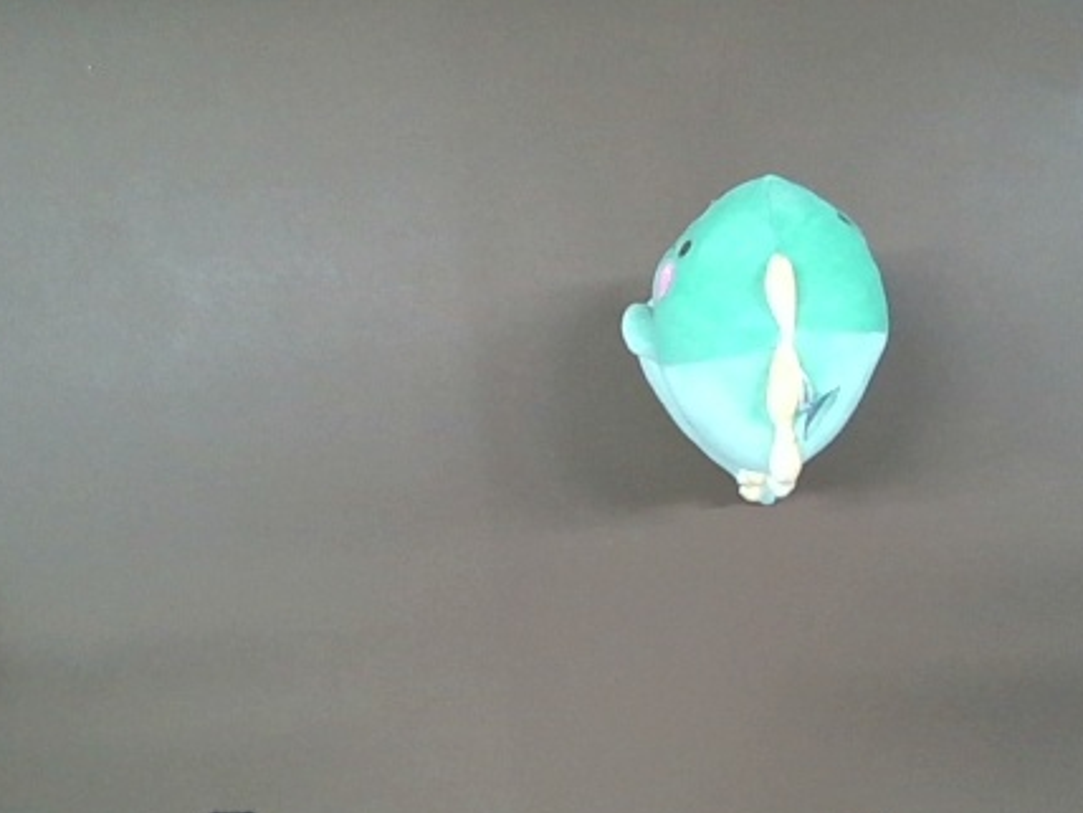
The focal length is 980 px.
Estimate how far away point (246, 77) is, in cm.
57.6
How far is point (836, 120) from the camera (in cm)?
56.0
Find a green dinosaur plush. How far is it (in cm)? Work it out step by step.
Location: (757, 338)
Endpoints: (676, 421), (862, 235)
Size in the image = sqrt((862 - 676)^2 + (421 - 235)^2) = 263 px
Physical size ≈ 11.5 cm
Distance = focal length * physical size / size in the image = 980 * 11.5 / 263 = 42.9 cm
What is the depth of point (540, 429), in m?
0.588
